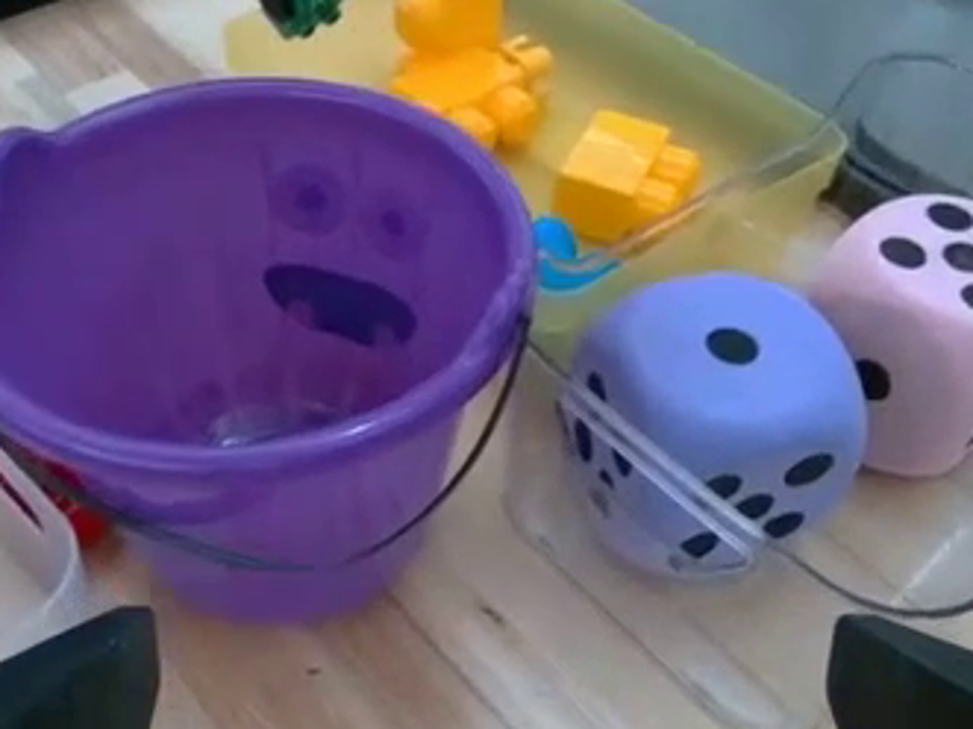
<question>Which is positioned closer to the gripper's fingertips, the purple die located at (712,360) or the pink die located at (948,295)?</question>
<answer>purple die</answer>
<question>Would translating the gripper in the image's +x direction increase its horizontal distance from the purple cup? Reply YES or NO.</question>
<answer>YES</answer>
